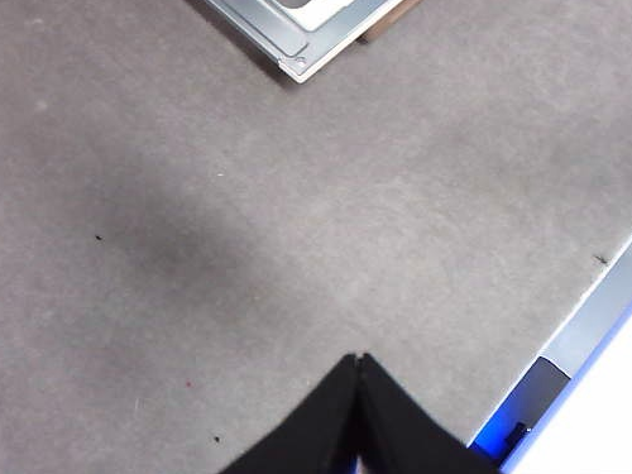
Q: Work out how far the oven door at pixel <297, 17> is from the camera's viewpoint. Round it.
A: 0.39 meters.
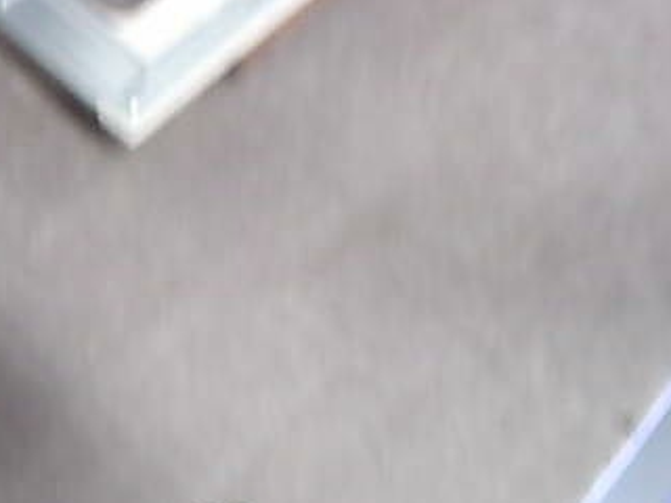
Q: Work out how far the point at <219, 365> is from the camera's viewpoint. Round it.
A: 0.38 meters.
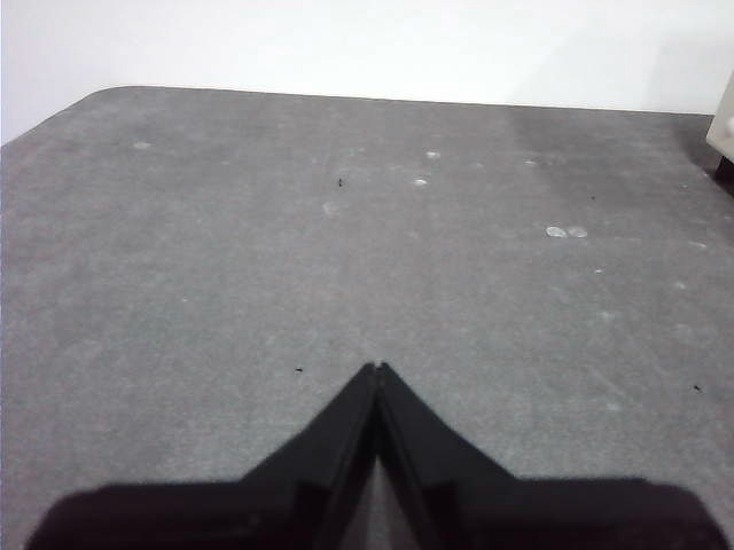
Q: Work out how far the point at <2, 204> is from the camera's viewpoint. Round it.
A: 0.42 meters.
